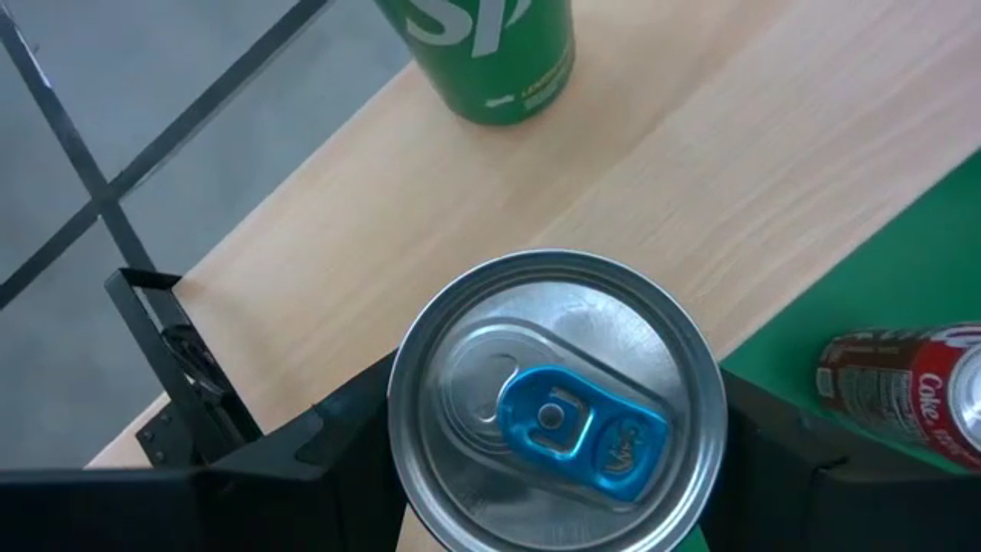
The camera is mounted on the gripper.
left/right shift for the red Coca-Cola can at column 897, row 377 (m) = 0.17 to the right
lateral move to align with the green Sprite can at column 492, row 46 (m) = 0.01 to the left
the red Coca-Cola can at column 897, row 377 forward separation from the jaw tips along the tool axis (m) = 0.10
